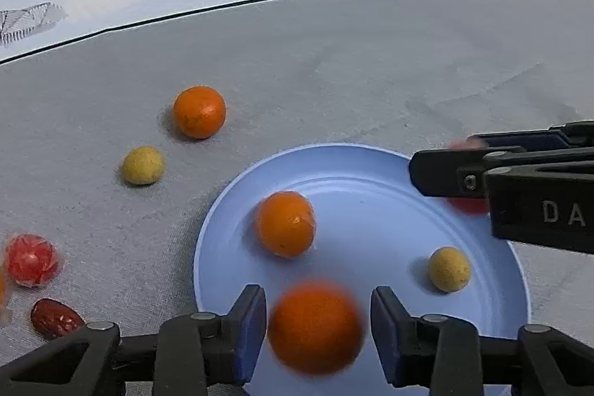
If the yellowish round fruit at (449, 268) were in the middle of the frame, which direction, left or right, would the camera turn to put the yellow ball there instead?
Left.
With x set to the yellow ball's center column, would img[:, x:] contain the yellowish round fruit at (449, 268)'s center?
Yes.
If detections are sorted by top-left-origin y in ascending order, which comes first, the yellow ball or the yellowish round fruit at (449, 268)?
The yellow ball.
